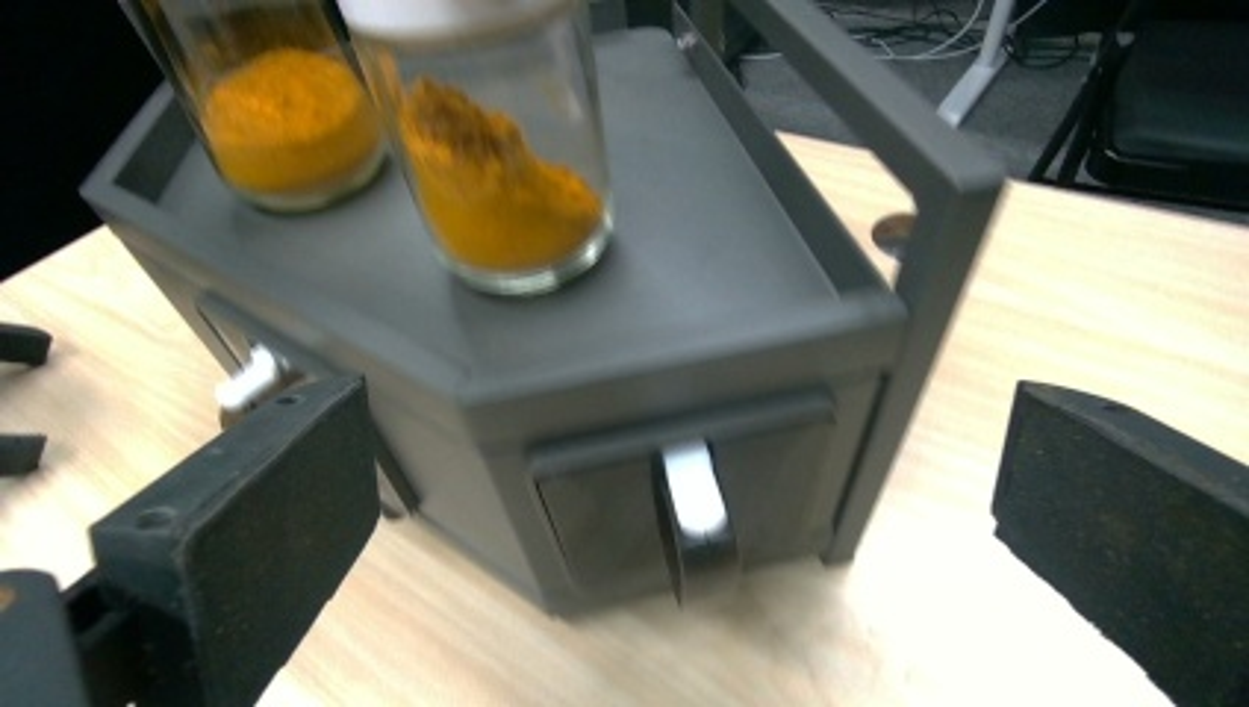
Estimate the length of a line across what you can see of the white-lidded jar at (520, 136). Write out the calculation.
Actual span ≈ 6.0 cm
Edges: (396, 152), (598, 127)
Span in the image = √((598 - 396)² + (152 - 127)²) = 204 px
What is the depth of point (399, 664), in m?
0.248
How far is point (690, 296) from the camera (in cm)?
20.9
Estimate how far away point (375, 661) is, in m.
0.249
